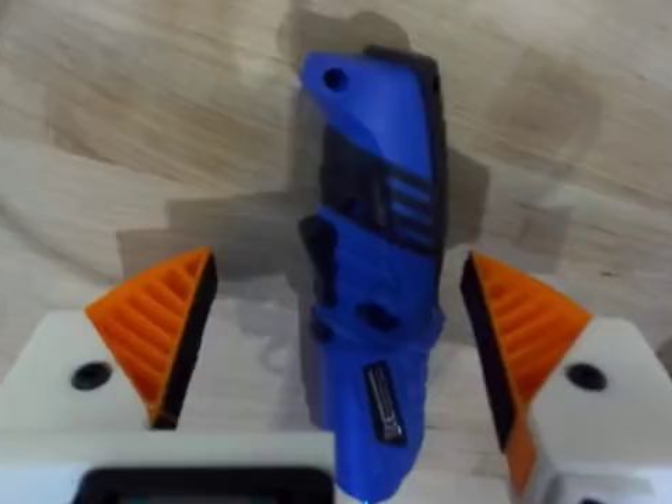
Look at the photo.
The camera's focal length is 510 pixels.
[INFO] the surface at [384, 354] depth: 0.193 m.
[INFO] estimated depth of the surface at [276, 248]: 0.213 m.
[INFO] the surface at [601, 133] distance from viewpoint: 0.211 m.
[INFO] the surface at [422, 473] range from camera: 0.304 m.
